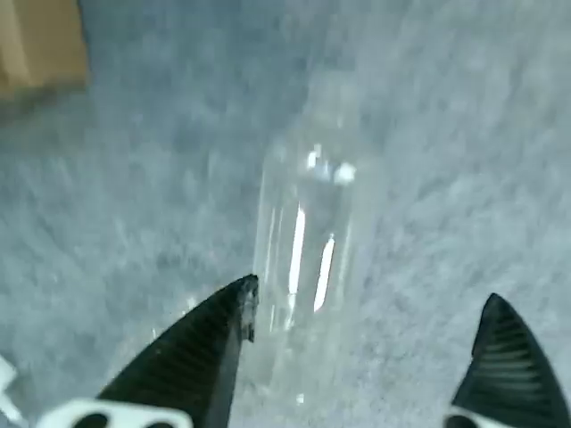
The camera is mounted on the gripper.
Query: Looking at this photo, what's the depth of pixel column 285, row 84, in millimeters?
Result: 147
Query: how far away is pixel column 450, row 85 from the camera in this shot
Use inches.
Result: 5.8
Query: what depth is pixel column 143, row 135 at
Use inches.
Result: 6.1
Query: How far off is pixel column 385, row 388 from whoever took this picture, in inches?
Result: 7.8
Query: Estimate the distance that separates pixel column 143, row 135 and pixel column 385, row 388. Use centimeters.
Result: 16.1
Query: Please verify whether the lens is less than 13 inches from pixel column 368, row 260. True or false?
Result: true
